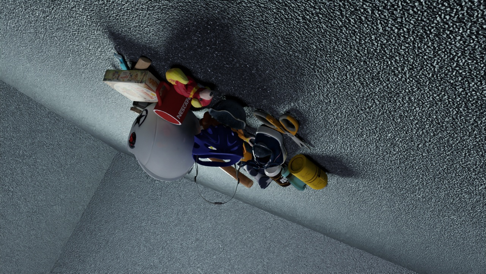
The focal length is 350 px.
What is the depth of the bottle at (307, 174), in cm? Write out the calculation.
Edge pixels: (291, 158), (325, 186)
True span parallel to the image plane ~ 14.6 cm
Span in the image = sqrt((325 - 291)**2 + (186 - 158)**2) = 44 px
Distance from the camera = focal length * true span / span in the image = 350 * 14.6 / 44 = 116.1 cm
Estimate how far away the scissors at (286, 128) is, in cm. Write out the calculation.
Edge pixels: (253, 112), (310, 147)
True span parallel to the image plane ~ 18.4 cm
Span in the image = sqrt((310 - 253)**2 + (147 - 112)**2) = 67 px
Distance from the camera = focal length * true span / span in the image = 350 * 18.4 / 67 = 96.1 cm
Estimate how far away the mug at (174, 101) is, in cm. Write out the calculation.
Edge pixels: (155, 90), (188, 110)
True span parallel to the image plane ~ 11.0 cm
Span in the image = sqrt((188 - 155)**2 + (110 - 90)**2) = 39 px
Distance from the camera = focal length * true span / span in the image = 350 * 11.0 / 39 = 98.7 cm
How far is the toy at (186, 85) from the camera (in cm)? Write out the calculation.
Edge pixels: (165, 73), (210, 103)
True span parallel to the image plane ~ 13.9 cm
Span in the image = sqrt((210 - 165)**2 + (103 - 73)**2) = 54 px
Distance from the camera = focal length * true span / span in the image = 350 * 13.9 / 54 = 90.1 cm
